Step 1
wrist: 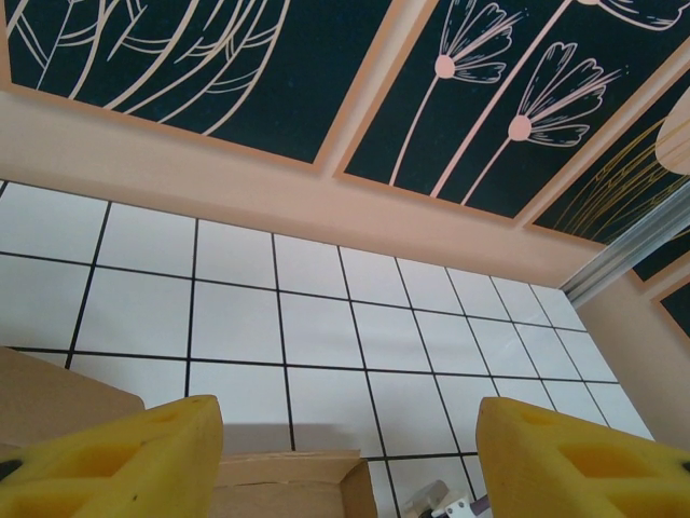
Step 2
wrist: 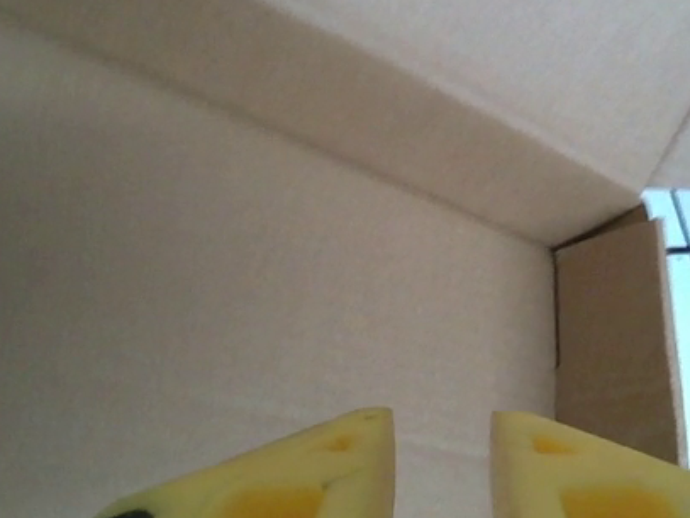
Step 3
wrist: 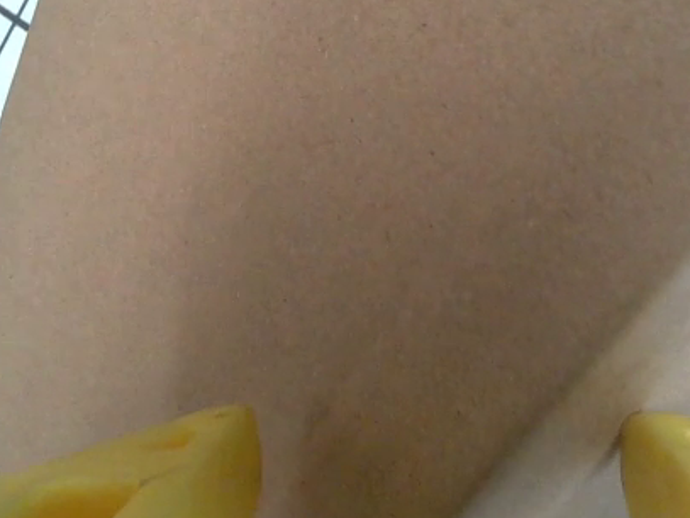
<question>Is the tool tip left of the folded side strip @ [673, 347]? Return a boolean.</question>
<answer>True</answer>
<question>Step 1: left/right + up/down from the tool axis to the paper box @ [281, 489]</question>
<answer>Left 5.6 centimeters / down 27.4 centimeters</answer>
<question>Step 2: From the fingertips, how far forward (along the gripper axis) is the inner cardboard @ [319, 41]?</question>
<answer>About 12.1 centimeters</answer>
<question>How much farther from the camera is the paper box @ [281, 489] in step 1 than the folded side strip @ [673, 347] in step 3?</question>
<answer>29.0 centimeters</answer>
